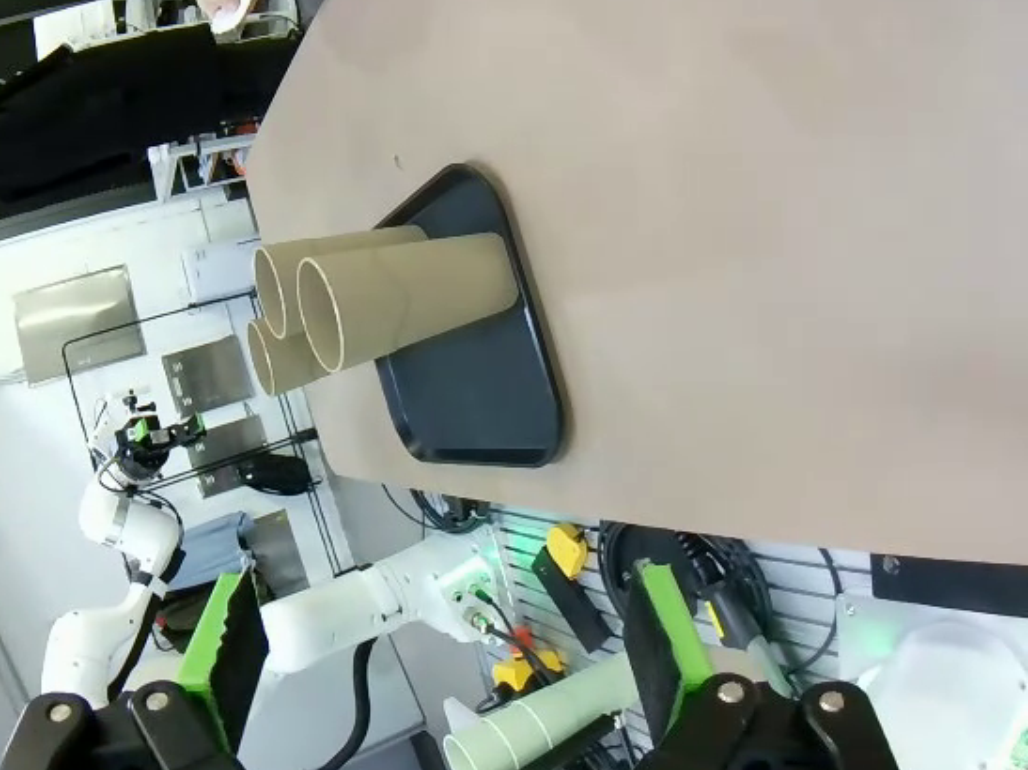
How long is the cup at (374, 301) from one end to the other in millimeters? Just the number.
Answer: 164
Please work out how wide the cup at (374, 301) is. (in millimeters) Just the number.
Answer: 71
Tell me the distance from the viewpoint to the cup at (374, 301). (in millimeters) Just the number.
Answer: 460
